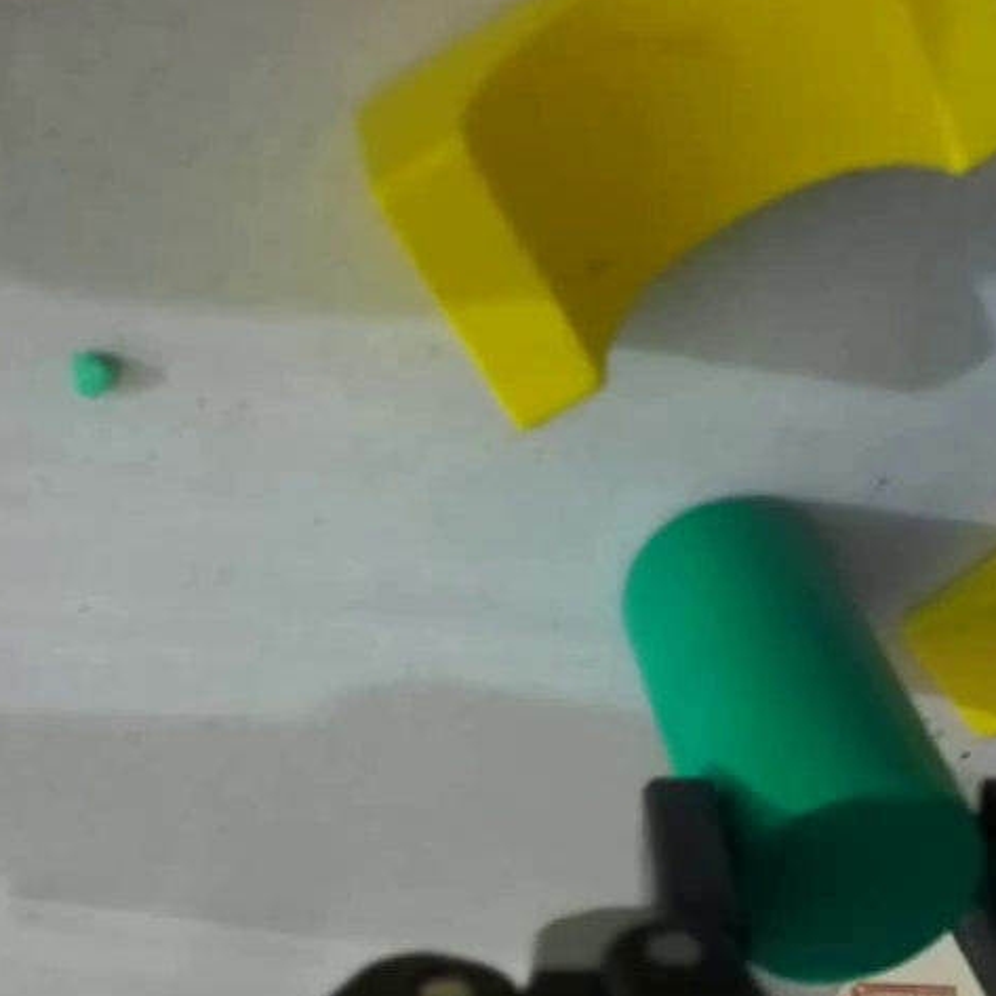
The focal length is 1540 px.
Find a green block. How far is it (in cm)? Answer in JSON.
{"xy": [775, 662], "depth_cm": 17.1}
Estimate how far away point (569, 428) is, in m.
0.191
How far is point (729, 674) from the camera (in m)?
0.173
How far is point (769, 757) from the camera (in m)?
0.160
